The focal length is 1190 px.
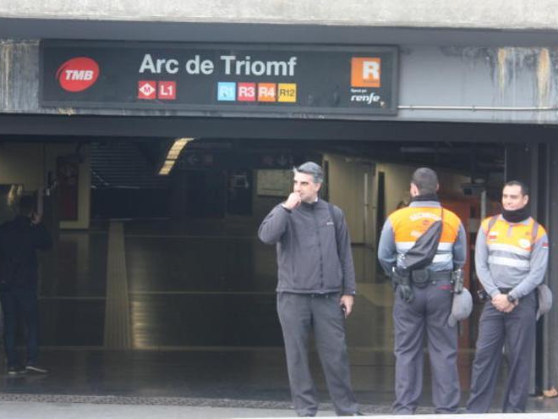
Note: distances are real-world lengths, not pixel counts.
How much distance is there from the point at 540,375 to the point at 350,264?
3432 millimetres

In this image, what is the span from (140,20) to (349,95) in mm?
1681

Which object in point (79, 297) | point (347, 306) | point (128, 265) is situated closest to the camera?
point (347, 306)

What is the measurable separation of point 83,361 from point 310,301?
20.2 ft

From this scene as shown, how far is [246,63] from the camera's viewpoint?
8676 millimetres

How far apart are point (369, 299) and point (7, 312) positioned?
9.31m

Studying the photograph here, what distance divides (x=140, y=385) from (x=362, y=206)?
770 inches

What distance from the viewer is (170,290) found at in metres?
20.9

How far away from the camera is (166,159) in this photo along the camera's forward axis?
1256 inches

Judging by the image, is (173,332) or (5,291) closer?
(5,291)

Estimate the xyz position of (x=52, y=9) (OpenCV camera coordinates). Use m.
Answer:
(-1.48, -1.30, 7.80)

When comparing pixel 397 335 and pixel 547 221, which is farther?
pixel 547 221

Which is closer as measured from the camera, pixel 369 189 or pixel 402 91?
pixel 402 91

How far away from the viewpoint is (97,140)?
18396 millimetres

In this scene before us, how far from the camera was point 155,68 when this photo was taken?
28.5ft

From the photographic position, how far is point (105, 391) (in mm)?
10395

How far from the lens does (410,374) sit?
7420mm

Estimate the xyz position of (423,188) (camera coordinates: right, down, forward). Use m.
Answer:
(0.90, -0.13, 7.40)

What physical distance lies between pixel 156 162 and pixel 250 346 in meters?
21.5

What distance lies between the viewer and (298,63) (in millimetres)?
8663

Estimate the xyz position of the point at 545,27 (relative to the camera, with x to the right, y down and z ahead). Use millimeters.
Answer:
(1793, -1222, 8001)

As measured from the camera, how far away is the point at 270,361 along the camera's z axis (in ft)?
42.6

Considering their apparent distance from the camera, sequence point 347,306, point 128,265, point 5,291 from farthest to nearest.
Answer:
1. point 128,265
2. point 5,291
3. point 347,306
